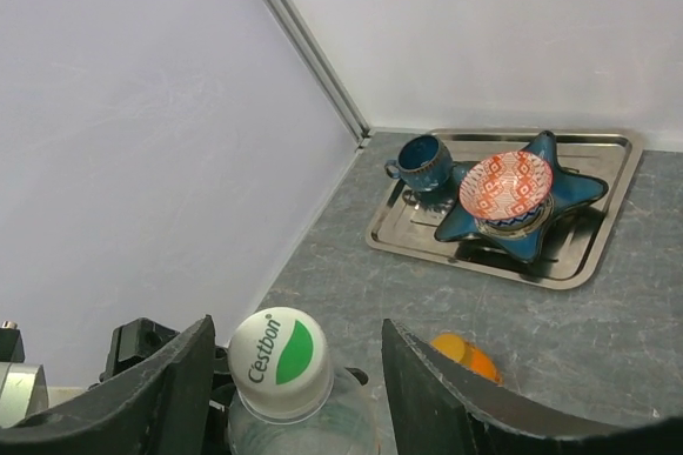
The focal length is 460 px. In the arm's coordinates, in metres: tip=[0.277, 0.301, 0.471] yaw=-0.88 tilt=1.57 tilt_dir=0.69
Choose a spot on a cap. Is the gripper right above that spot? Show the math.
Cap: at (279, 365)
Spot straight below the gripper: (298, 329)
Gap right in the image ≈ -0.005 m
Gap up in the image ≈ -0.013 m
Image right, in the arm's axes = (cos(yaw), sin(yaw)) = (cos(-0.88), sin(-0.88)) = (0.637, -0.771)
Image up, in the arm's axes = (-sin(yaw), cos(yaw)) = (0.771, 0.637)
Move = gap right × image right + gap up × image up = -0.005 × (0.637, -0.771) + (-0.013) × (0.771, 0.637) = (-0.013, -0.004) m
Target = tip + move = (0.277, 0.301) + (-0.013, -0.004) = (0.264, 0.297) m
Length of the move = √((-0.013)² + (-0.004)²) = 0.014 m
Lined up (within 0.02 m)? 0.014 < 0.02, so yes
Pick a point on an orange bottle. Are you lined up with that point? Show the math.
Orange bottle: at (449, 343)
Spot straight below the gripper: (298, 329)
Gap right in the image ≈ -0.024 m (as if seen from straight overhead; perspective puts the point's pixel right of the landing spot)
Gap up in the image ≈ 0.167 m (as if seen from straight overhead; perspective puts the point's pixel below the landing spot)
Image right, in the arm's axes = (cos(yaw), sin(yaw)) = (cos(-0.88), sin(-0.88)) = (0.637, -0.771)
Image up, in the arm's axes = (-sin(yaw), cos(yaw)) = (0.771, 0.637)
Move = gap right × image right + gap up × image up = -0.024 × (0.637, -0.771) + 0.167 × (0.771, 0.637) = (0.113, 0.125) m
Target = tip + move = (0.277, 0.301) + (0.113, 0.125) = (0.390, 0.426) m
Length of the move = √(0.113² + 0.125²) = 0.169 m
Lined up (within 0.02 m)? 0.169 ≥ 0.02, so no
